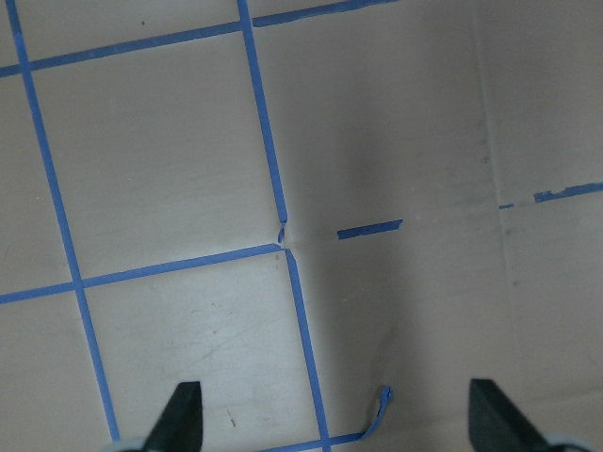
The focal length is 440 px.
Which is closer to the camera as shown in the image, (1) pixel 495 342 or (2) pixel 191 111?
(2) pixel 191 111

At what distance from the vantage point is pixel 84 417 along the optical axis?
0.512 meters

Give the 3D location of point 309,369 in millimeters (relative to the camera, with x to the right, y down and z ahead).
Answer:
(5, 168, 508)

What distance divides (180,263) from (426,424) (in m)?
0.346

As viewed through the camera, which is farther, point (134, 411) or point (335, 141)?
point (134, 411)

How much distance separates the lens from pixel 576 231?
494 mm

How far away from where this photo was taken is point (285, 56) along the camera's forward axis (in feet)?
1.538

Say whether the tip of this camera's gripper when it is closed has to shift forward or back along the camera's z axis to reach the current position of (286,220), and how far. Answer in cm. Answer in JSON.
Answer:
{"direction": "forward", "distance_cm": 32.8}

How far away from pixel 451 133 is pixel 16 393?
582 millimetres

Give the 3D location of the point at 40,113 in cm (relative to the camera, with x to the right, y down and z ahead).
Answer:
(-28.9, -12.2, 47.2)

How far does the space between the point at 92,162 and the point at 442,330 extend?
43.7 centimetres

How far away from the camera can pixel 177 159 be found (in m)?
0.479

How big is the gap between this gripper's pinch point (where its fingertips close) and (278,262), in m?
0.337

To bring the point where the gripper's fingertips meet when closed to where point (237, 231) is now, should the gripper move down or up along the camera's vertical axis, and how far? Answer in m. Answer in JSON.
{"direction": "up", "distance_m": 0.052}

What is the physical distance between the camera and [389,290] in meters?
0.499

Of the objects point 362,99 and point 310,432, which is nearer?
point 362,99

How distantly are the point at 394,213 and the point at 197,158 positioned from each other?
22.7cm

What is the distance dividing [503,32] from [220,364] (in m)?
0.487

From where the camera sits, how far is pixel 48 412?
510 millimetres

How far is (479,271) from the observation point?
0.498 m

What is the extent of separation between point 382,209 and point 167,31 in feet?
0.989

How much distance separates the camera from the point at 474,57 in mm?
471

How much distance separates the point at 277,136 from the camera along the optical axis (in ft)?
1.569

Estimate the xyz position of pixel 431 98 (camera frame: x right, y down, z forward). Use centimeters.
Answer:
(13.8, -13.9, 47.6)

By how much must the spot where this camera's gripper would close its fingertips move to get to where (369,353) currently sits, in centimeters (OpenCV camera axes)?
(6.3, 9.1, 34.7)
